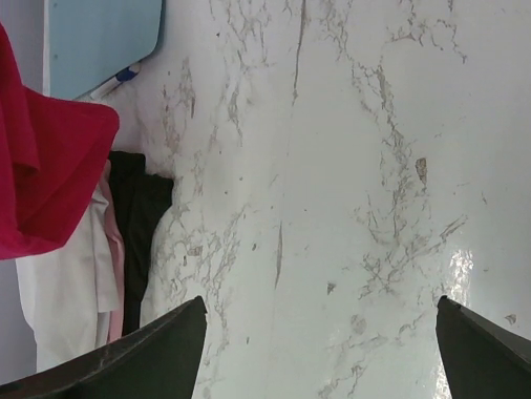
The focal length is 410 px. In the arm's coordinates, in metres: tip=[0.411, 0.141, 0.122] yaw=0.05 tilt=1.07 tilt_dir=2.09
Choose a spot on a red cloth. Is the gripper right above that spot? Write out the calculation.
Red cloth: pixel (50, 144)
Spot straight below the gripper: (442, 293)
Error right in the picture ≈ -0.242 m
Error up in the picture ≈ 0.106 m
Picture right, in the arm's axes = (cos(yaw), sin(yaw)) = (cos(0.05), sin(0.05)) = (0.999, 0.050)
Picture up, in the arm's axes = (-sin(yaw), cos(yaw)) = (-0.050, 0.999)
Move = error right × picture right + error up × picture up = -0.242 × (0.999, 0.050) + 0.106 × (-0.050, 0.999) = (-0.247, 0.094) m
Goal = tip + move = (0.411, 0.141) + (-0.247, 0.094) = (0.164, 0.235) m
Distance to move = √((-0.247)² + 0.094²) = 0.264 m
Lined up (within 0.02 m)? 0.264 ≥ 0.02, so no
